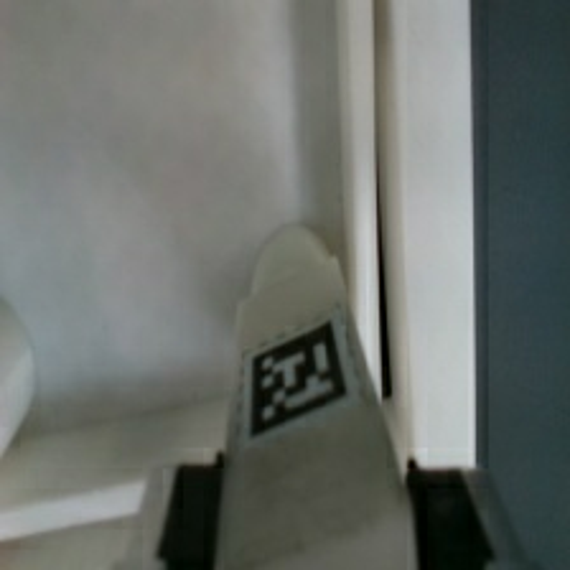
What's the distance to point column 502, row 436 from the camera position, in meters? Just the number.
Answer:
0.166
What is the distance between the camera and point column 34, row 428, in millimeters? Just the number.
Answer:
153
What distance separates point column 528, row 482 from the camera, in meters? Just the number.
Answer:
0.171
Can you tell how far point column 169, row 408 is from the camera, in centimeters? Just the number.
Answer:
15.4
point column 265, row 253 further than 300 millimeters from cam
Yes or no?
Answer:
No
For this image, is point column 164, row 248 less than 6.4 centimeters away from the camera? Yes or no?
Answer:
No
